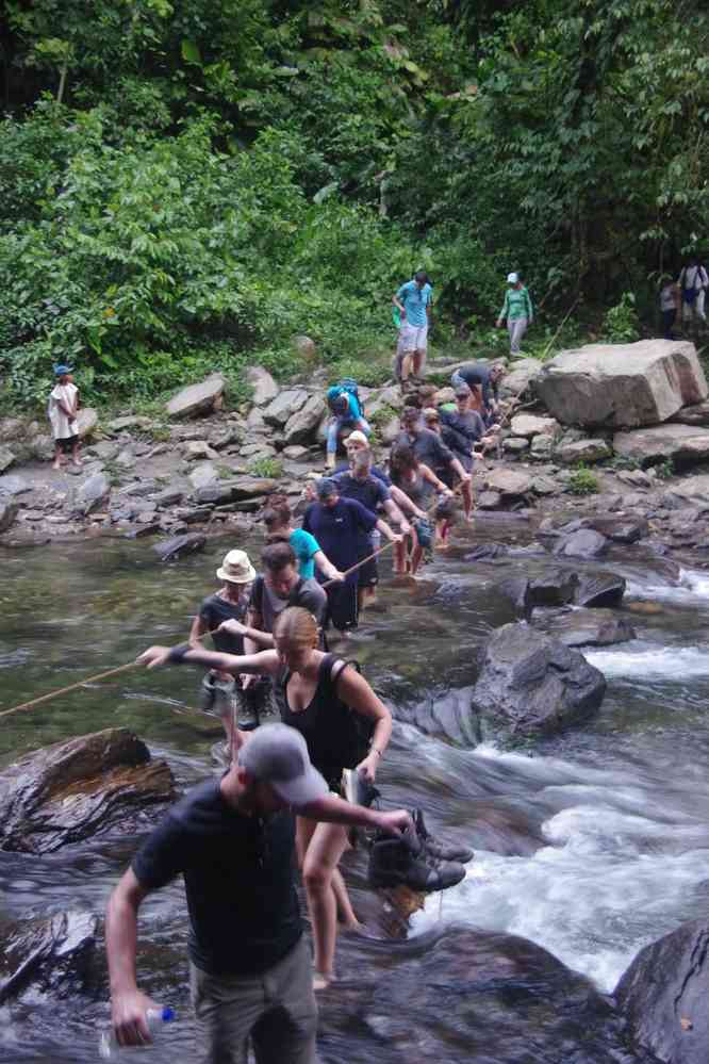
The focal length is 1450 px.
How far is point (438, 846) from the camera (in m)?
4.395
